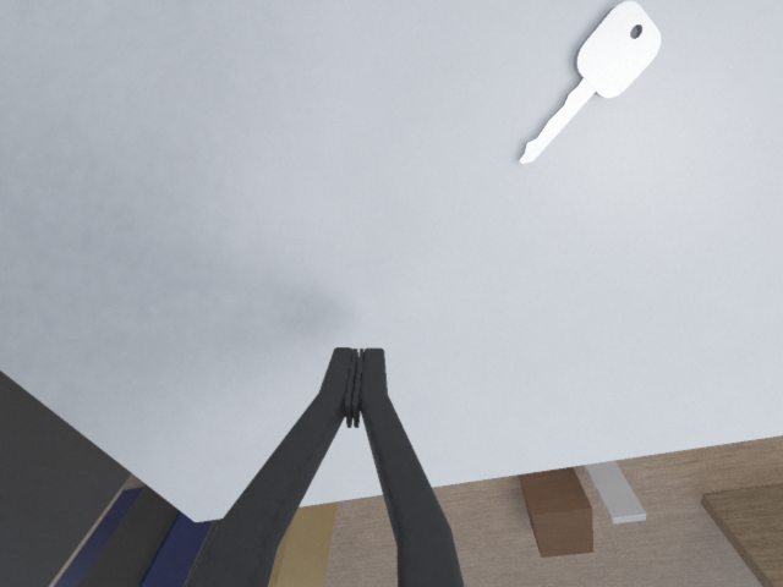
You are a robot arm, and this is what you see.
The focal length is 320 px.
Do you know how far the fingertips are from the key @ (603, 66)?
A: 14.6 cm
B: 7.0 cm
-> A: 14.6 cm
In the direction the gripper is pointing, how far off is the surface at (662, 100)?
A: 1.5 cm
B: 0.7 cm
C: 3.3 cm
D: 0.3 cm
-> C: 3.3 cm
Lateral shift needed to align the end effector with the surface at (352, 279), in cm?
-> 0.5 cm left
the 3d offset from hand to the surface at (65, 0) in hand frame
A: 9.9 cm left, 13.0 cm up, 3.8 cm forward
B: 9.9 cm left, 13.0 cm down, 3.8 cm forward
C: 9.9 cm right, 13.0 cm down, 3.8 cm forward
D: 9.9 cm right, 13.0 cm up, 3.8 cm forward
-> A: 9.9 cm left, 13.0 cm up, 3.8 cm forward
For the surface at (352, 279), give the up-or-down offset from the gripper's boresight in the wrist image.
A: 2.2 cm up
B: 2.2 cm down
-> A: 2.2 cm up
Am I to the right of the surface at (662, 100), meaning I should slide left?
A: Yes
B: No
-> B: No
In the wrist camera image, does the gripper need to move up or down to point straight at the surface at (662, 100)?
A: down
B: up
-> B: up
